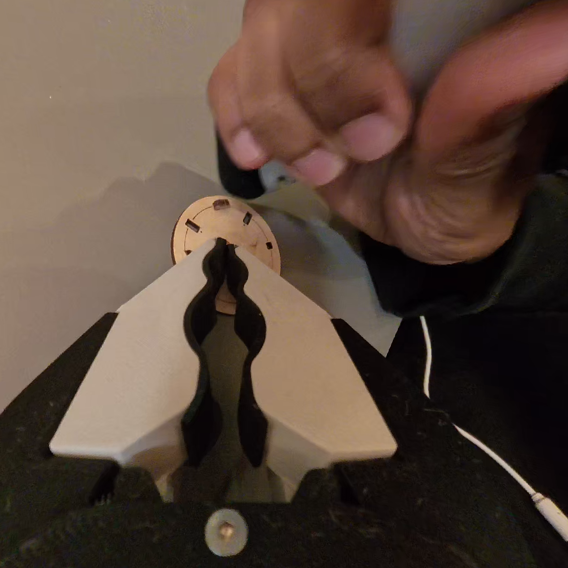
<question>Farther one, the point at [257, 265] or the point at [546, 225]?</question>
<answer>the point at [546, 225]</answer>
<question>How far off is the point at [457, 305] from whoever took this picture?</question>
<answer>8.1 inches</answer>
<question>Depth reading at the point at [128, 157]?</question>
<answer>5.3 inches</answer>
